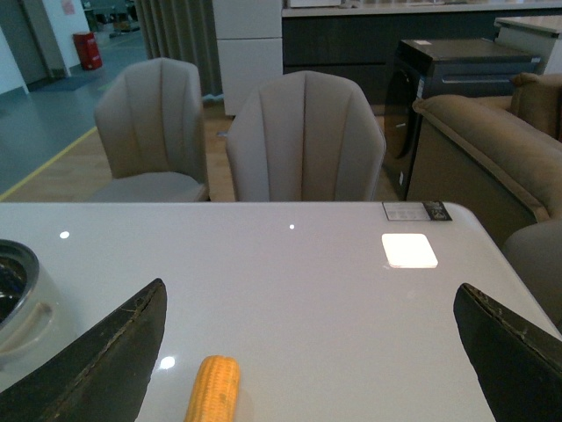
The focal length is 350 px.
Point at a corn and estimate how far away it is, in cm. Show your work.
Position in the image: (213, 390)
Opposite edges: (193, 386), (238, 395)
Size in the image = sqrt((238 - 193)**2 + (395 - 386)**2) = 46 px
Real size ~ 5.1 cm
Depth = focal length * real size / size in the image = 350 * 5.1 / 46 = 38.8 cm
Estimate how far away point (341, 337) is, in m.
0.506
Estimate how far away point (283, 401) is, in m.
0.413
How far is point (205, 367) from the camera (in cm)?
39.9
